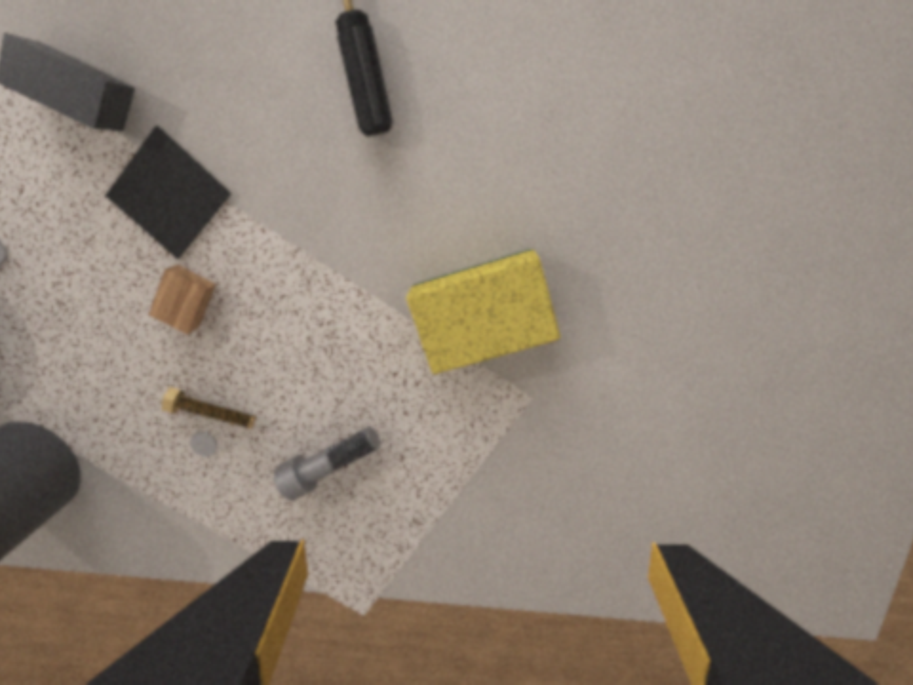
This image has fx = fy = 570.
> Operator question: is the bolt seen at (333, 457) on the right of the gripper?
no
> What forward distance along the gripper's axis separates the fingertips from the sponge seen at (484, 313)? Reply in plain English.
I'd say 26.5 cm.
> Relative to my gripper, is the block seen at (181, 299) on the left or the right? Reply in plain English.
From what I can see, left.
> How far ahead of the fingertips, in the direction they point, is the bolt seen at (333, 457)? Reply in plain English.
About 27.3 cm.
